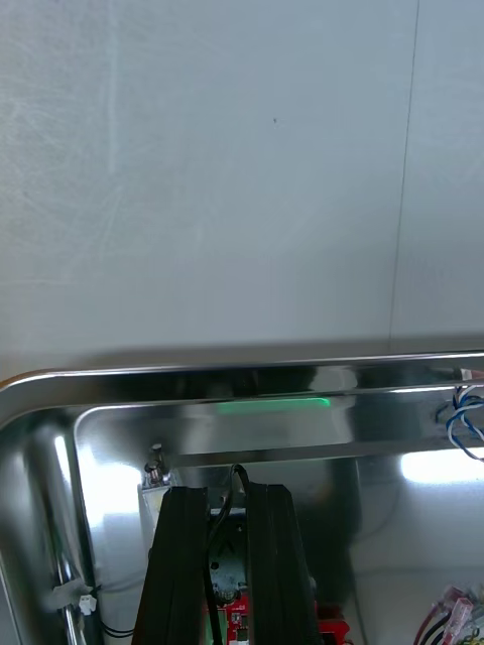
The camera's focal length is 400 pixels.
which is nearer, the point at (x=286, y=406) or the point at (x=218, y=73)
The point at (x=218, y=73)
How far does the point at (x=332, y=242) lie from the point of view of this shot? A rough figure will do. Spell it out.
Fourteen centimetres
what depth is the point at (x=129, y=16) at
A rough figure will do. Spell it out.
Twelve centimetres
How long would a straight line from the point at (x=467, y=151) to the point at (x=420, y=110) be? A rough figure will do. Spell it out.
Two centimetres
